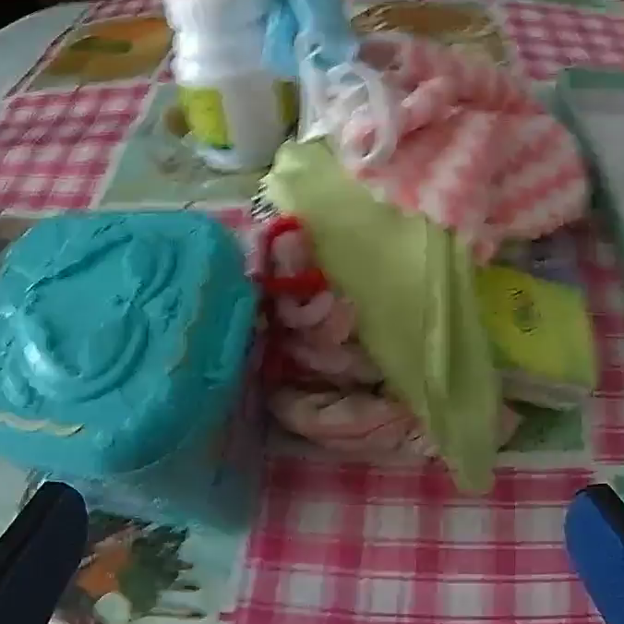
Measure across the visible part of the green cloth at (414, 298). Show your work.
Physical size ≈ 4.2 cm
Opposite edges: (359, 334), (472, 262)
Apparent size = √((472 − 359)² + (334 − 262)²) = 134 px
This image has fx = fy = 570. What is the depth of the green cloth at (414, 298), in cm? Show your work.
Depth = focal length × physical size / apparent size = 570 × 4.2 / 134 = 17.9 cm
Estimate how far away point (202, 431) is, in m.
0.129
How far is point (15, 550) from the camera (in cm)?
7.7
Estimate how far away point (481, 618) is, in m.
0.158
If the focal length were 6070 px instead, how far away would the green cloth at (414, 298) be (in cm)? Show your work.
Depth = focal length × physical size / apparent size = 6070 × 4.2 / 134 = 190.3 cm
